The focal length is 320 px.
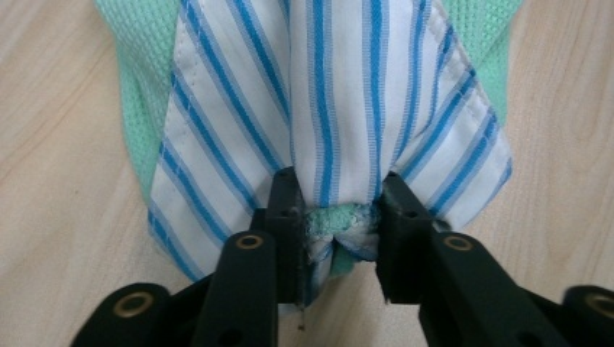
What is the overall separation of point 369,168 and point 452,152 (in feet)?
0.096

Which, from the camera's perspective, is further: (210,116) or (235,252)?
(210,116)

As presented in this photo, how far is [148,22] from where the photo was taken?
0.090 m

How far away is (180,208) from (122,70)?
65mm

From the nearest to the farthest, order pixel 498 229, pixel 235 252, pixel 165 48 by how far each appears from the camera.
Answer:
pixel 235 252, pixel 165 48, pixel 498 229

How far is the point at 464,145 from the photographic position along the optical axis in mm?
93

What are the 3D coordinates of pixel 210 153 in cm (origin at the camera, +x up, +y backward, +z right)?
(0.6, -9.5, -2.9)

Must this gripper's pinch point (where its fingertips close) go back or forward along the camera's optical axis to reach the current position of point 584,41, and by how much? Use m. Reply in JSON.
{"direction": "forward", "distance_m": 0.023}

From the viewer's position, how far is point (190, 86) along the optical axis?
0.094m

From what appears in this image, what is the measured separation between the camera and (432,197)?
0.311 ft

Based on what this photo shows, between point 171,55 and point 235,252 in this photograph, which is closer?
point 235,252

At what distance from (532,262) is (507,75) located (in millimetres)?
76

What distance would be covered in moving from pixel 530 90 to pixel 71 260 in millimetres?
187

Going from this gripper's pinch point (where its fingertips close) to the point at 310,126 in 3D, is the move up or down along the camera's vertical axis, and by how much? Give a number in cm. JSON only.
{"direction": "up", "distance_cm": 2.0}

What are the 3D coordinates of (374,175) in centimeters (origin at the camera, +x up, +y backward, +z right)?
(-0.1, -8.4, 1.8)

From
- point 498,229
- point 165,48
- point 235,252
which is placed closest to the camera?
point 235,252

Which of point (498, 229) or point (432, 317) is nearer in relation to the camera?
point (432, 317)

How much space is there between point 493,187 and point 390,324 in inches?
2.27

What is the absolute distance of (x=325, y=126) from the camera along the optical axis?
8.2 centimetres

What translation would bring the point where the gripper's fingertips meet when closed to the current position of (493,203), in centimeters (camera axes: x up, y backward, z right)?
(-0.4, -0.7, 6.2)

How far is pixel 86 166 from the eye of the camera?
0.112 meters

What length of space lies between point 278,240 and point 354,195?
25 mm

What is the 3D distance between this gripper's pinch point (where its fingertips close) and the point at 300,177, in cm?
3.0

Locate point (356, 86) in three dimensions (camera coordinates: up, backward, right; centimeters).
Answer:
(2.2, -7.9, 1.3)

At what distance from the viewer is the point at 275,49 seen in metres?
0.091

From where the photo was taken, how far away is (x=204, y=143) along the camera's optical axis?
0.094 meters

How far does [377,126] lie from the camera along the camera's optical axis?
0.081m
